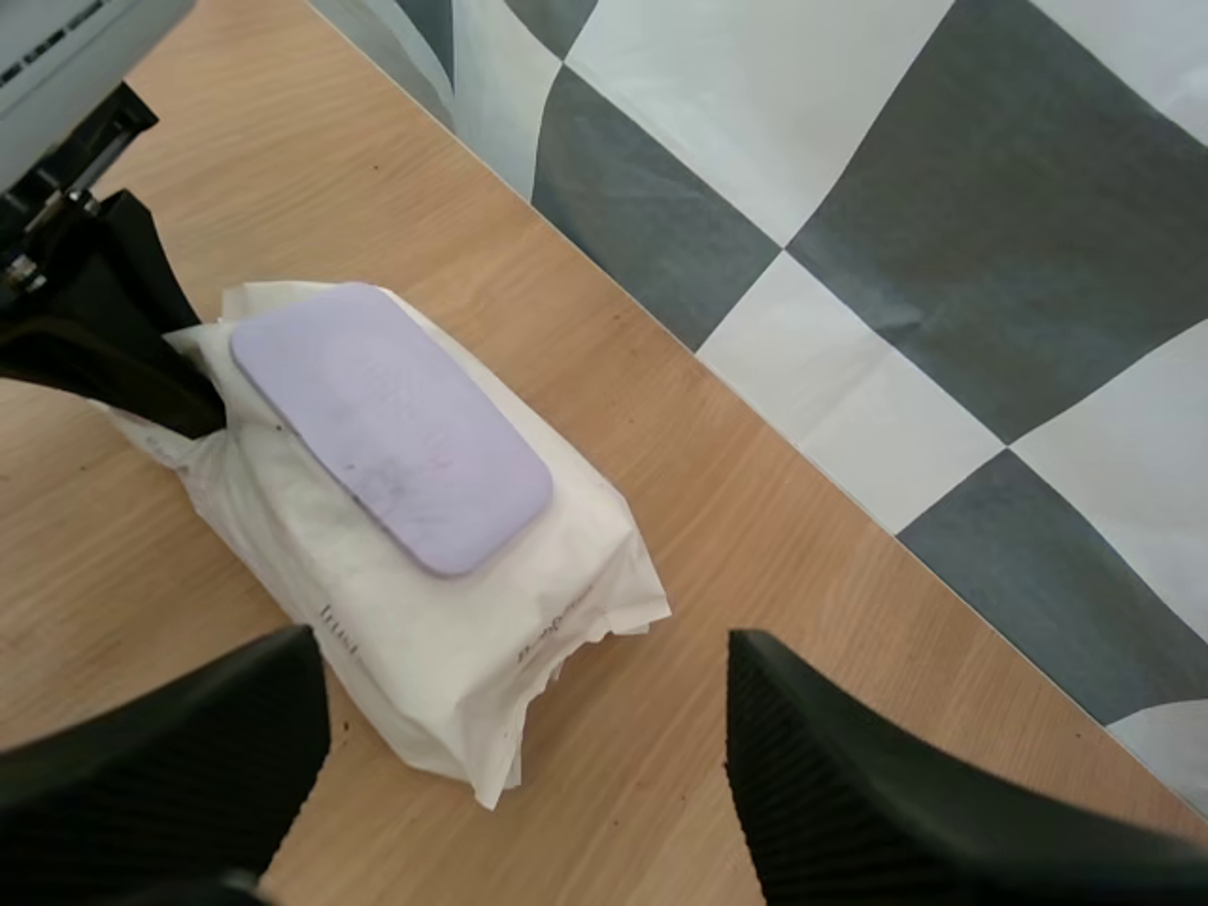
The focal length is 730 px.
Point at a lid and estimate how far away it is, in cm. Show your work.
Pixel: (387, 425)
Edge pixels: (294, 306), (504, 543)
Apparent size = √((504 − 294)² + (543 − 306)²) = 317 px
Actual size ≈ 11.6 cm
Distance from the camera = focal length × actual size / apparent size = 730 × 11.6 / 317 = 26.7 cm
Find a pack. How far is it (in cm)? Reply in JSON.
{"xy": [444, 652], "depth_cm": 23.6}
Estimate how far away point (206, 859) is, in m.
0.084
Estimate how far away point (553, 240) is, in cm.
43.6
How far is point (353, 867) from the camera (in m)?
0.253
